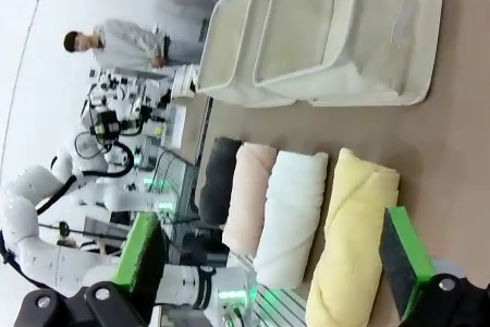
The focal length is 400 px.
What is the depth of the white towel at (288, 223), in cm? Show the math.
Physical size ≈ 20.5 cm
Edges: (277, 287), (302, 154)
Size in pixels = √((302 − 277)² + (287 − 154)²) = 135 px
Depth = focal length × physical size ÷ size in pixels = 400 × 20.5 ÷ 135 = 60.7 cm
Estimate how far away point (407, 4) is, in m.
0.45
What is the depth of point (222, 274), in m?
1.05
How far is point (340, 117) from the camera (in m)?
0.61
